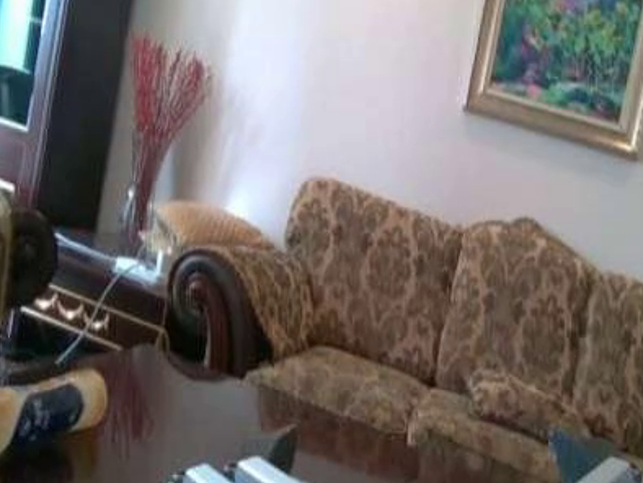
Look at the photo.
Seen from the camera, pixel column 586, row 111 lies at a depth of seven feet.
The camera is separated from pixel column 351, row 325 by seven feet.
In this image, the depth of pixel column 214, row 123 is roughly nine feet.
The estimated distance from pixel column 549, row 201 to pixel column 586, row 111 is one foot.
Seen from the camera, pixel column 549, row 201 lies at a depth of eight feet.
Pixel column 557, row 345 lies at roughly seven feet from the camera.
